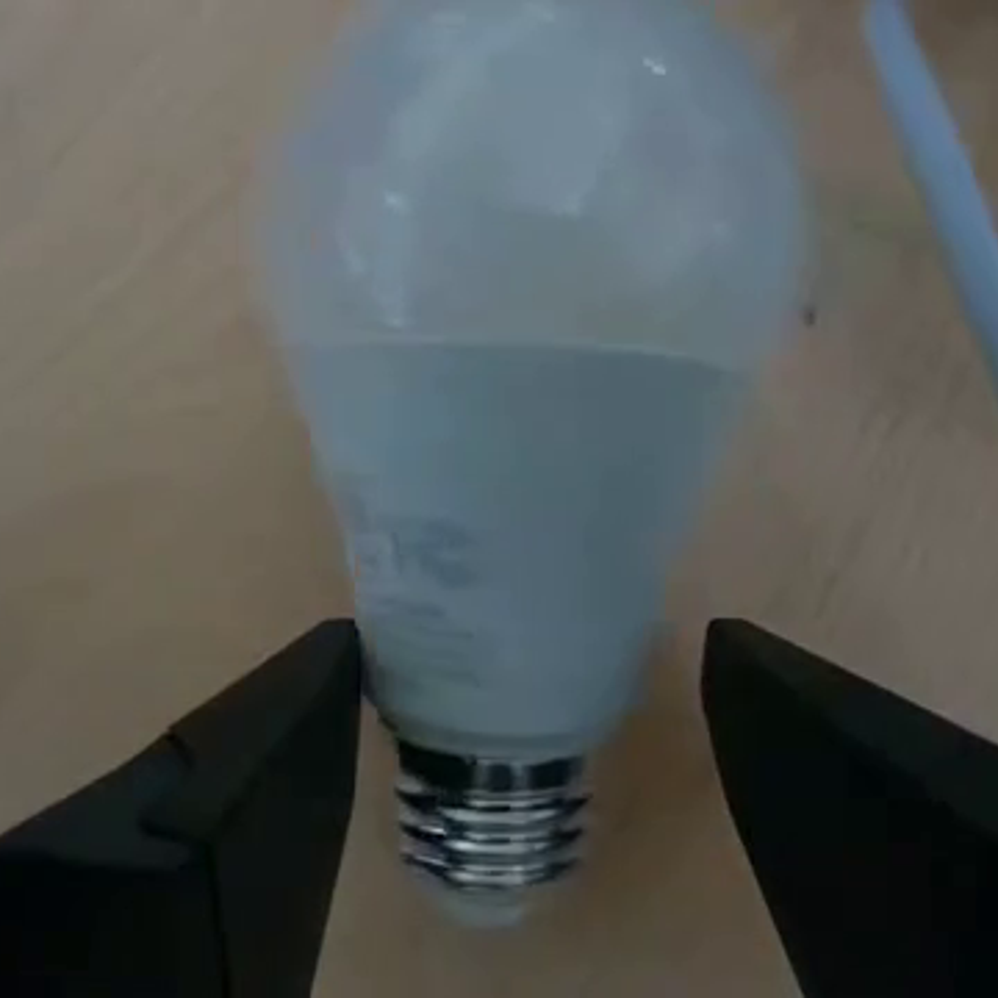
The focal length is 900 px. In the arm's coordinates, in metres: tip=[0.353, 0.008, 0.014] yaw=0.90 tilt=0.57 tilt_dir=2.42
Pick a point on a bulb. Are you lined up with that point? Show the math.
Bulb: pixel (525, 417)
Going straight down, the gripper lands at: (533, 663)
Error right in the picture ≈ -0.002 m
Error up in the picture ≈ 0.027 m
Picture right, in the arm's axes = (cos(yaw), sin(yaw)) = (cos(0.90), sin(0.90)) = (0.622, 0.783)
Picture up, in the arm's axes = (-sin(yaw), cos(yaw)) = (-0.783, 0.622)
Move = error right × picture right + error up × picture up = -0.002 × (0.622, 0.783) + 0.027 × (-0.783, 0.622) = (-0.022, 0.015) m
Goal = tip + move = (0.353, 0.008) + (-0.022, 0.015) = (0.331, 0.023) m
Distance to move = √((-0.022)² + 0.015²) = 0.027 m
Lined up (within 0.02 m)? 0.027 ≥ 0.02, so no
